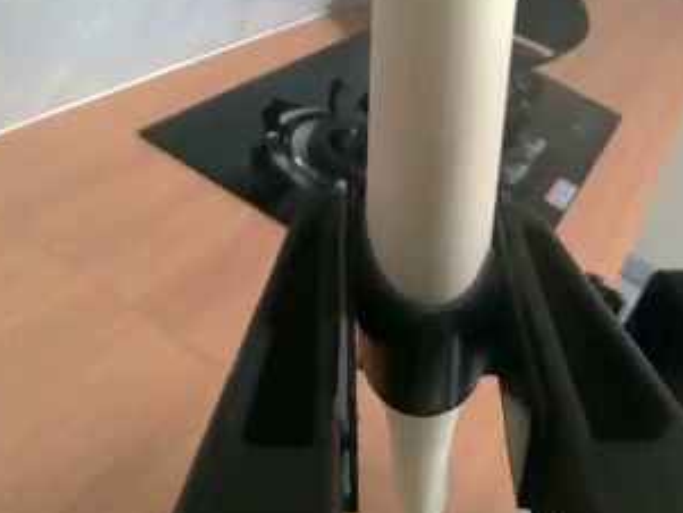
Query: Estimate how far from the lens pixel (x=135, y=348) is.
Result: Maybe 54.3 cm.
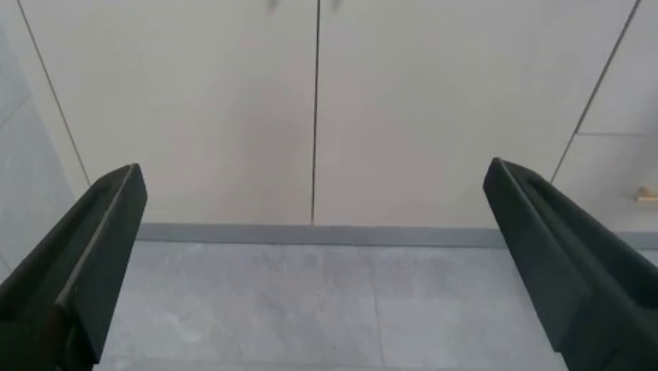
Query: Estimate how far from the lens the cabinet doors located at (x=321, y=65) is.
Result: Maybe 67.1 cm.
